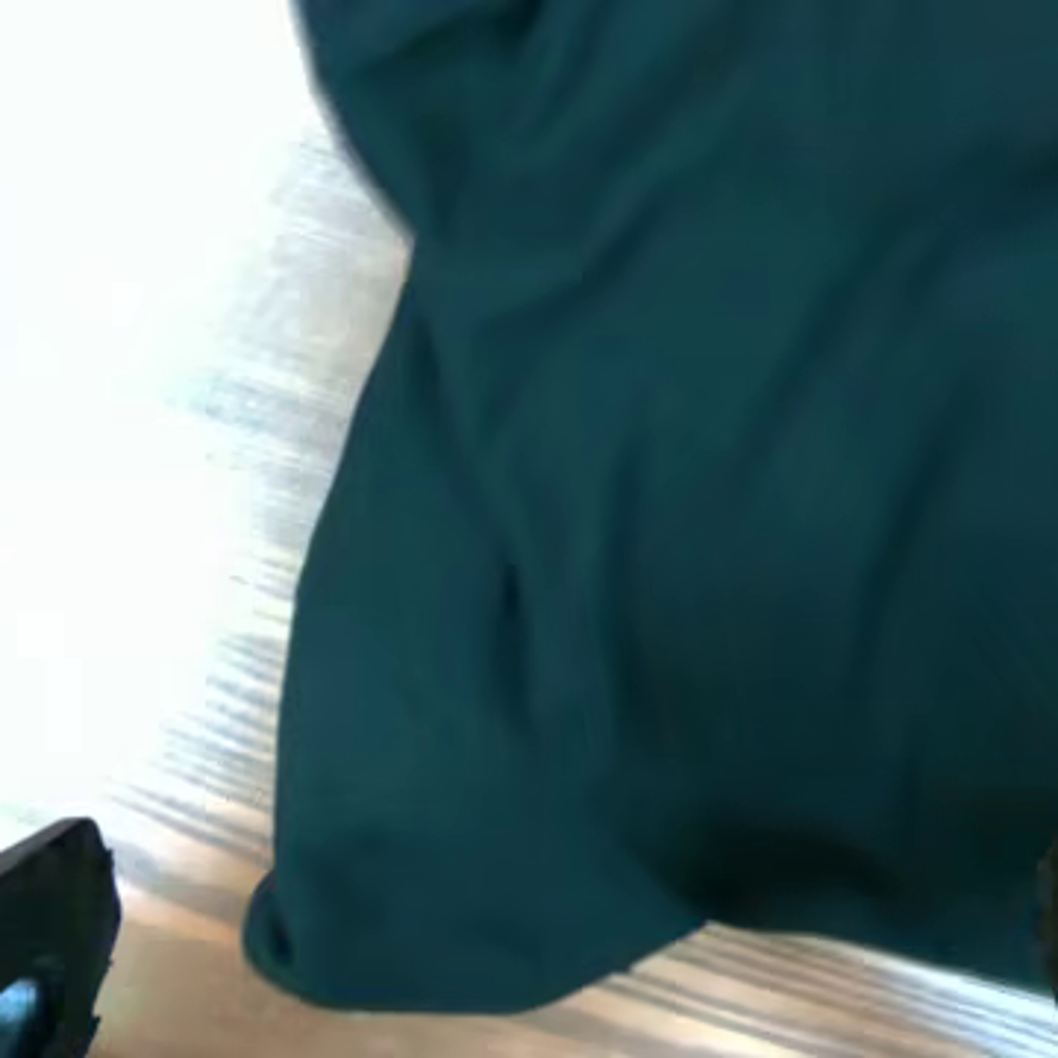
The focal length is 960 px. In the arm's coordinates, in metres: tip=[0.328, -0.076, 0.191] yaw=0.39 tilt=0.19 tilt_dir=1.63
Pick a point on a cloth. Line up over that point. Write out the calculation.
Cloth: at (924, 515)
Where the gripper would land: (541, 460)
Gap right in the image ≈ 0.121 m
Gap up in the image ≈ -0.018 m
Image right, in the arm's axes = (cos(yaw), sin(yaw)) = (cos(0.39), sin(0.39)) = (0.925, 0.380)
Image up, in the arm's axes = (-sin(yaw), cos(yaw)) = (-0.380, 0.925)
Move = gap right · image right + gap up · image up = 0.121 · (0.925, 0.380) + (-0.018) · (-0.380, 0.925) = (0.119, 0.029) m
Goal = tip + move = (0.328, -0.076) + (0.119, 0.029) = (0.447, -0.047) m
Length of the move = √(0.119² + 0.029²) = 0.122 m
Lined up before the move (within 0.02 m)? 0.122 ≥ 0.02, so no
